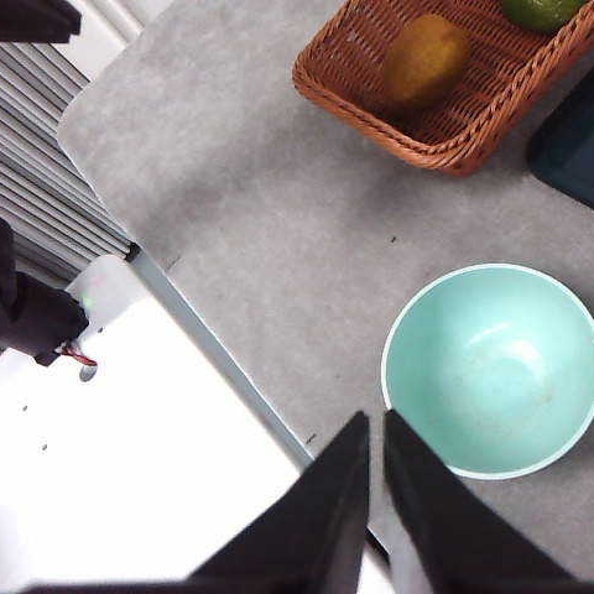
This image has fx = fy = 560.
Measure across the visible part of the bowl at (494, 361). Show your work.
True span: about 12.5 cm
Edges: (421, 290), (575, 444)
Span in pixels = sqrt((575 - 421)^2 + (444 - 290)^2) = 218 px
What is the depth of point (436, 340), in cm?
36.0
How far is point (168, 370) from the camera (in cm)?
45.4
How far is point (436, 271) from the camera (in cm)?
40.3
